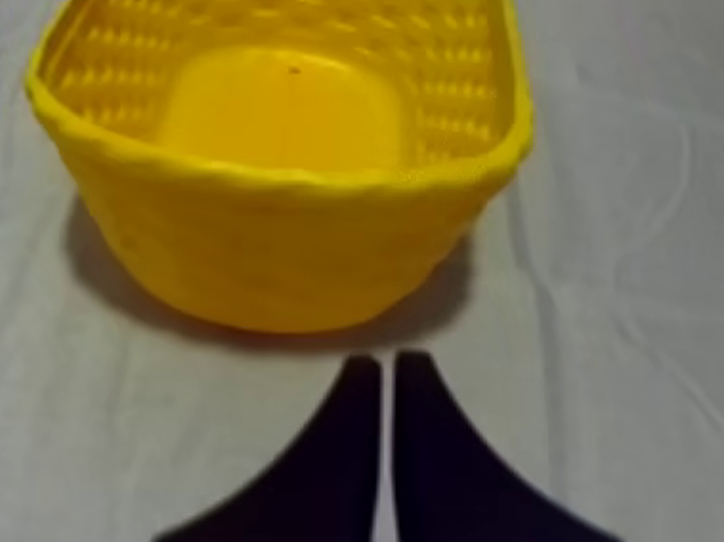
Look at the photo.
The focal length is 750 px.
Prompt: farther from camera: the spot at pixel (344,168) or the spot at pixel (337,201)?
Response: spot at pixel (344,168)

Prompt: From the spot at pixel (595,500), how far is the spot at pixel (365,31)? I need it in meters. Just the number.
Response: 0.276

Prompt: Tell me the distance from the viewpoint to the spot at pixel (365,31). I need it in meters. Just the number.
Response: 0.404

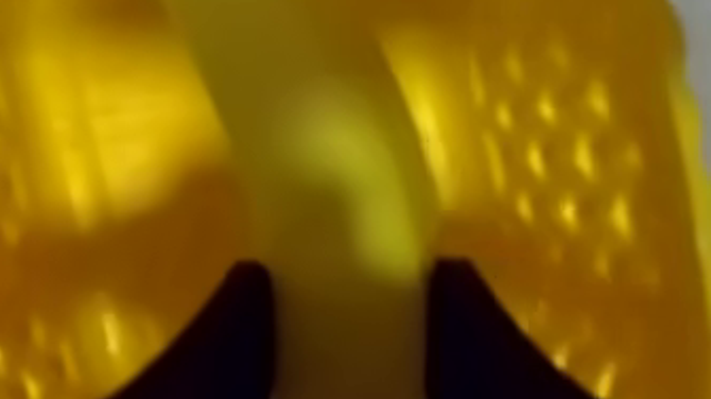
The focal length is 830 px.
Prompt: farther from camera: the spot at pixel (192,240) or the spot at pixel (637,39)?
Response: spot at pixel (192,240)

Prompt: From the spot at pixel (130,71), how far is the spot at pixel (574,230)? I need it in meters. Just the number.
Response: 0.138

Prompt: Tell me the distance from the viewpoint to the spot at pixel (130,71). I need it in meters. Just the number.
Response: 0.242

